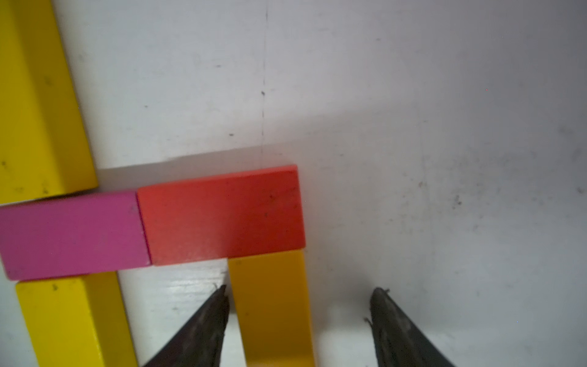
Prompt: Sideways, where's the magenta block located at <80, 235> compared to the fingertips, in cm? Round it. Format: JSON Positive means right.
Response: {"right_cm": -9}

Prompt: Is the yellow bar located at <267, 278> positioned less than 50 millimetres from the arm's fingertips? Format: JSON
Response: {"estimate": true}

